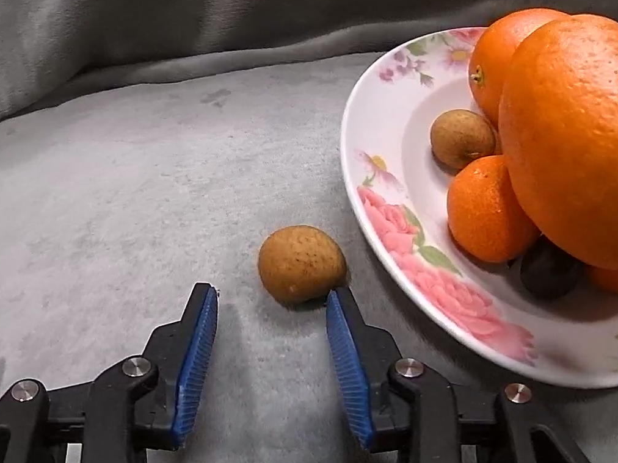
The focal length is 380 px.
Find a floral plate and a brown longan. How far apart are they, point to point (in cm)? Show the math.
Floral plate: pixel (394, 206), depth ≈ 12.1 cm
Brown longan: pixel (301, 264), depth ≈ 11.9 cm
Offset in the image plane ≈ 3.6 cm
Depth offset = 12.1 - 11.9 = 0.2 cm
Total distance = sqrt(offset in the image plane^2 + depth offset^2) = sqrt(3.6^2 + 0.2^2) = 3.6 cm
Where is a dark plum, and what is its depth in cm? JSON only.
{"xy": [549, 274], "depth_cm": 9.6}
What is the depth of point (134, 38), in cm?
23.8
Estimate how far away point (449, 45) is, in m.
0.17
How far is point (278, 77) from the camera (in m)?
0.22
